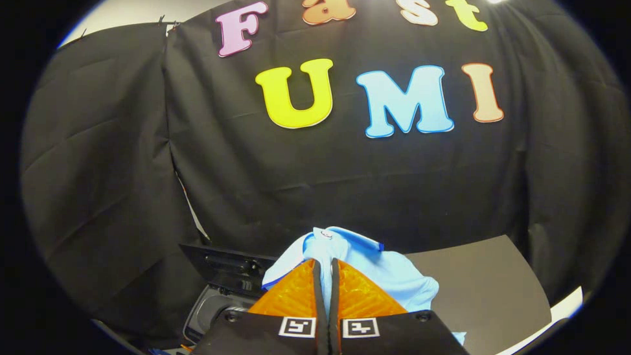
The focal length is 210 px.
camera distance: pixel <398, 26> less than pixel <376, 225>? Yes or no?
yes
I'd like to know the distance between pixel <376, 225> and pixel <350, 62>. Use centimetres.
81.4 cm
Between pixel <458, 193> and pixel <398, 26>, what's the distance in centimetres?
88.8 cm
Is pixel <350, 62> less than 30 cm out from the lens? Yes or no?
no
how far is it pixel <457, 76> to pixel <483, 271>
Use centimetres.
81.3 cm
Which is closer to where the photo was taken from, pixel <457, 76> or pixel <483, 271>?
pixel <483, 271>
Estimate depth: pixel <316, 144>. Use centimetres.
84.0 cm
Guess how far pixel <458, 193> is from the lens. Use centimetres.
78.2 cm
